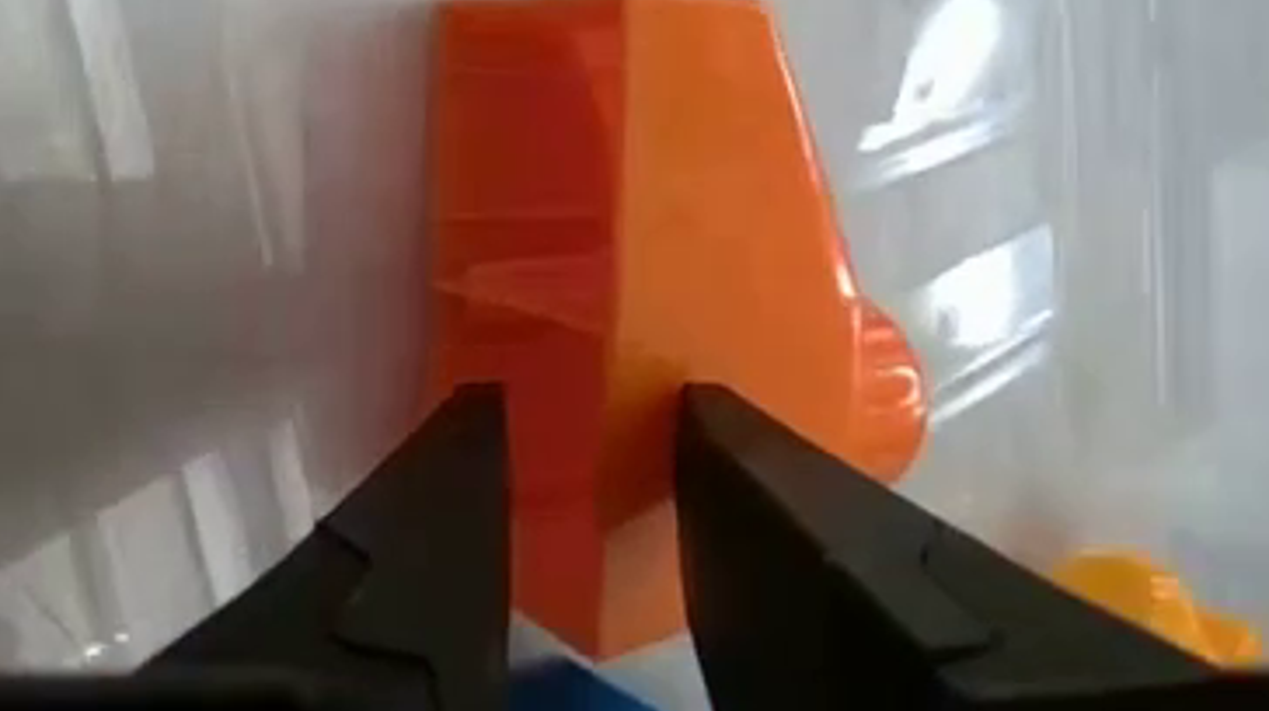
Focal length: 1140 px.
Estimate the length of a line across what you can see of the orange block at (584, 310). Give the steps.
Actual size ≈ 4.6 cm
Endpoints: (427, 374), (834, 209)
Size in the image = √((834 − 427)² + (374 − 209)²) = 439 px
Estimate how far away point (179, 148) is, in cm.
10.6
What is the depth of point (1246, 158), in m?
0.242
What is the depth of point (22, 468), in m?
0.101
